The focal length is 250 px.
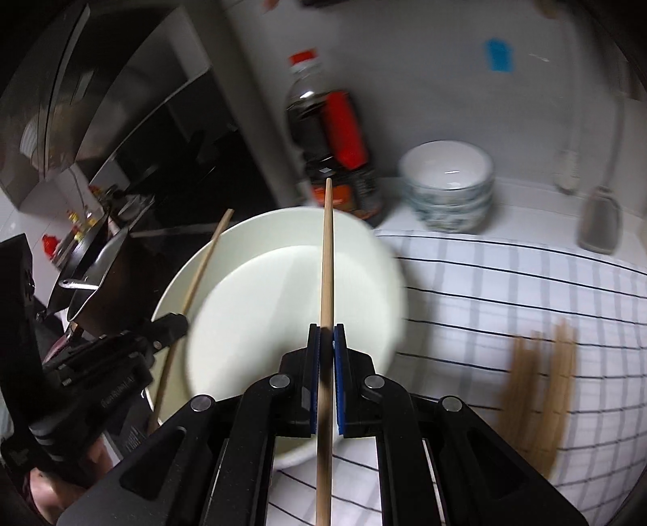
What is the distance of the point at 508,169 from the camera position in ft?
0.907

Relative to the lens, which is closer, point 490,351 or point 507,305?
point 490,351

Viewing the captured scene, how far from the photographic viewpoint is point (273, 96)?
31.9 centimetres

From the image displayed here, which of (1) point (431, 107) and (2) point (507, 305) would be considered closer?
(2) point (507, 305)

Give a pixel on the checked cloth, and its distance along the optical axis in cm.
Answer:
(505,291), 22.9 cm

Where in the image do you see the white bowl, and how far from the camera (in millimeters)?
(364, 259), 270 millimeters

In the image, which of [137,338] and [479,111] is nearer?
[137,338]

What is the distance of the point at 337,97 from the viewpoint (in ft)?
0.719

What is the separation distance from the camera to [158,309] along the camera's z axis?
0.874 feet

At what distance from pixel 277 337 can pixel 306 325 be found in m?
0.035

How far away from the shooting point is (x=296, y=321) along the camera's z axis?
0.266 m

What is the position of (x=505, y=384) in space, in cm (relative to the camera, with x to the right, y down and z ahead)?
(17.3, 10.4, 17.6)

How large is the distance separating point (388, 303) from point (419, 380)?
0.269ft

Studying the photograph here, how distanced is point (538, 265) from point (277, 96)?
444mm

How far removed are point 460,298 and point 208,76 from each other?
1.407 ft

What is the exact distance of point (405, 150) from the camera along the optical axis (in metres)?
0.331

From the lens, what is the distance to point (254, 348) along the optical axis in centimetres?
25.8

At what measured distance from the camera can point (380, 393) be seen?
7.0 cm

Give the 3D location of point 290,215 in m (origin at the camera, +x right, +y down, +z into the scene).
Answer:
(-0.043, -0.076, 0.306)
